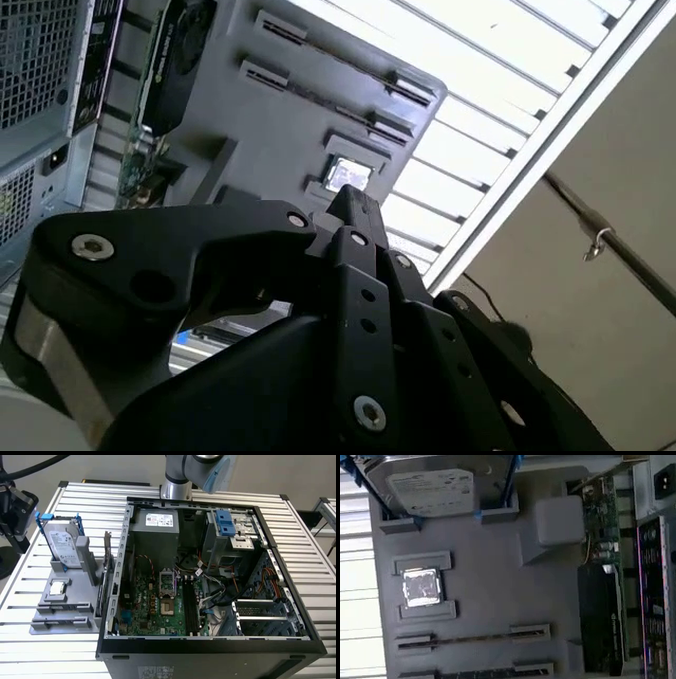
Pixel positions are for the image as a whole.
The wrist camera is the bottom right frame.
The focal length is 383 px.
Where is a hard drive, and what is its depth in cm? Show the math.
Position in the image: (438, 477)
Endpoints: (350, 475), (521, 458)
Size in the image = √((521 - 350)² + (475 - 458)²) = 172 px
True size ≈ 11.1 cm
Depth = focal length · true size / size in the image = 383 · 11.1 / 172 = 24.7 cm
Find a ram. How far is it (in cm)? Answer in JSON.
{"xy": [476, 676], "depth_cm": 37.2}
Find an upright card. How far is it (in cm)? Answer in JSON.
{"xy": [603, 602], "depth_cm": 30.3}
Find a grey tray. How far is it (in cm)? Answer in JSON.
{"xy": [534, 611], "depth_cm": 37.1}
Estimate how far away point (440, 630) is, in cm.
37.4
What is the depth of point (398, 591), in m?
0.37
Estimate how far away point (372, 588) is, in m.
0.38
